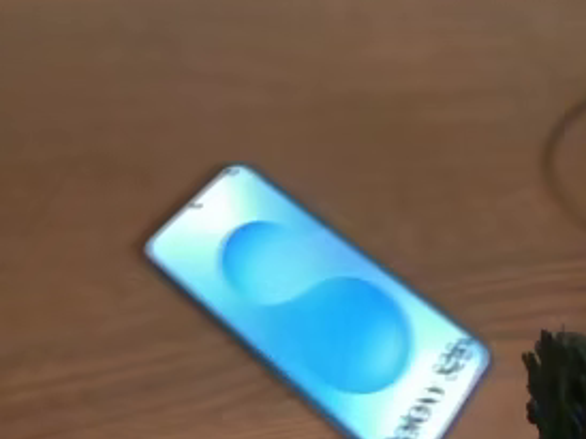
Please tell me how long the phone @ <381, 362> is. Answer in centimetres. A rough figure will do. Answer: 16
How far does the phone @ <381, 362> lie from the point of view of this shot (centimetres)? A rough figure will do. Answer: 31
